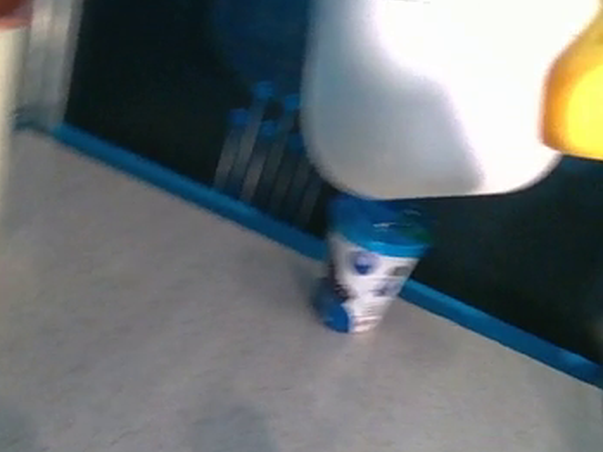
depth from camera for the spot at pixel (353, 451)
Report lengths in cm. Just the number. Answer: 45.4
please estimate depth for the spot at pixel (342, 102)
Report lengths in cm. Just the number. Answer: 10.1
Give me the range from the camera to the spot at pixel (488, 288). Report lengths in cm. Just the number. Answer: 73.6
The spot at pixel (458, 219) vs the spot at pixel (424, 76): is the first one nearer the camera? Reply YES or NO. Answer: NO
